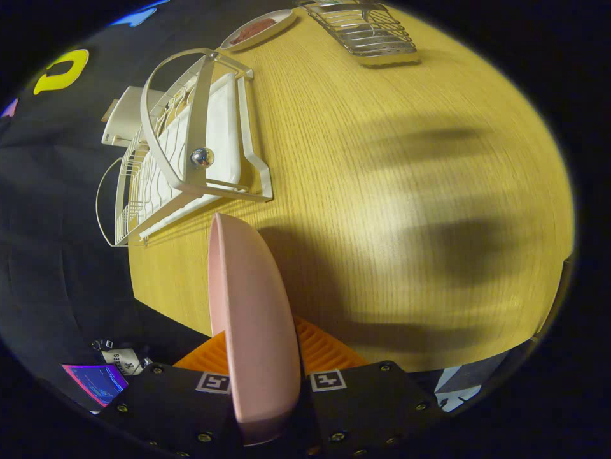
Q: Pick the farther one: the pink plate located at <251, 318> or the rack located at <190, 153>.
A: rack
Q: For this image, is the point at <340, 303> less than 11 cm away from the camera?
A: nope
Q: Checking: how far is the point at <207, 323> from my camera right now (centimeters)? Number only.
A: 23.2
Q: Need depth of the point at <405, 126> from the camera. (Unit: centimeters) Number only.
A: 12.3
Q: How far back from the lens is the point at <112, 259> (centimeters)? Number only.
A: 59.6
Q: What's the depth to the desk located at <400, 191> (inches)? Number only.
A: 5.0
